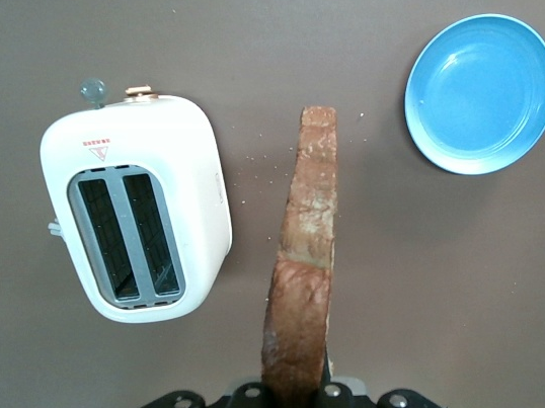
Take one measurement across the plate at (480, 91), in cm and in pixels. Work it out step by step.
Actual size ~ 19.7 cm
Edge pixels: (481, 15), (481, 173)
Apparent size = 173 - 15 = 158 px
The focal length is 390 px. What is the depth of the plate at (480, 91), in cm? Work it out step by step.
Depth = focal length * actual size / apparent size = 390 * 19.7 / 158 = 48.6 cm
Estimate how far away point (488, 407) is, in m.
0.698
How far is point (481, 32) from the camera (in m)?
0.482
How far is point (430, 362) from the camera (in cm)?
65.7
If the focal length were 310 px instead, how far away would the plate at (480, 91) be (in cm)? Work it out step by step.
Depth = focal length * actual size / apparent size = 310 * 19.7 / 158 = 38.7 cm
